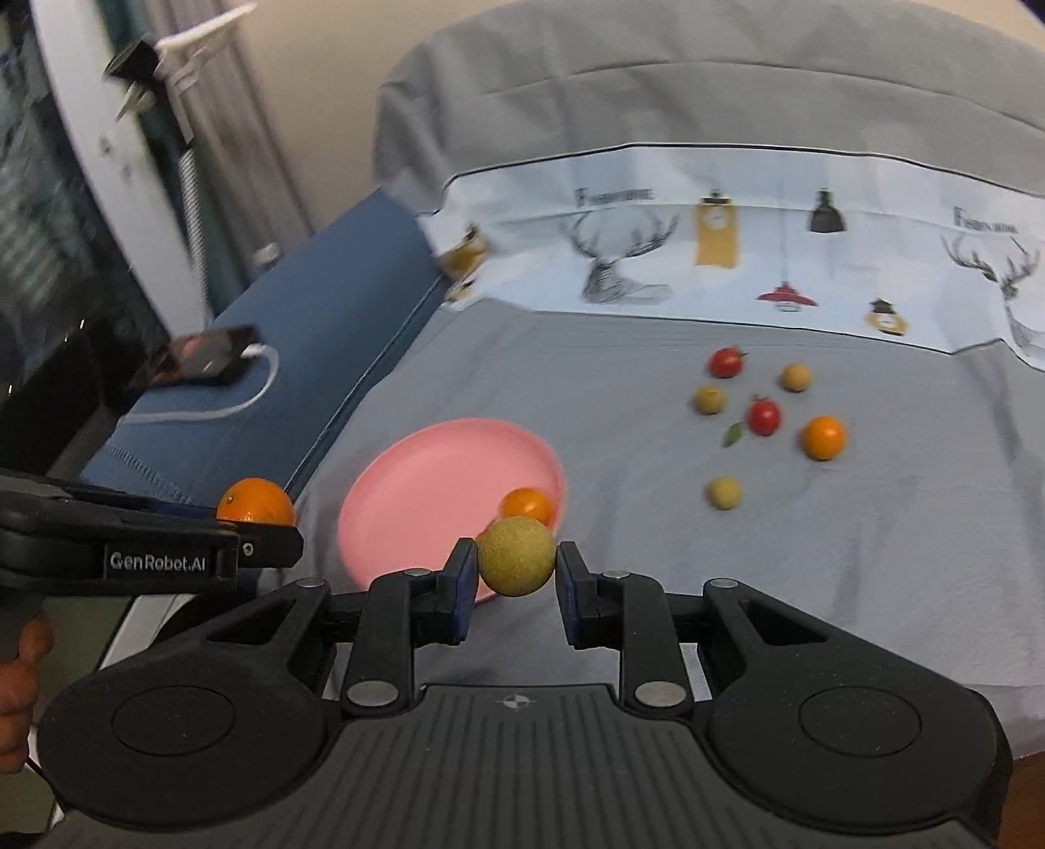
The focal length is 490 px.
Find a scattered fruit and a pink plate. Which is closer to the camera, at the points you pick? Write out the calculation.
Scattered fruit: at (516, 546), depth ≈ 13.4 cm
Pink plate: at (437, 488), depth ≈ 44.3 cm
Compare the depths: 13.4 < 44.3
Answer: scattered fruit
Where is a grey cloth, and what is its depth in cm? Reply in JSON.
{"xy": [912, 541], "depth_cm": 29.3}
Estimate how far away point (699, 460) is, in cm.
41.2
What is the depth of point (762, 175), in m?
0.551
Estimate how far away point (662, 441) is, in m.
0.437
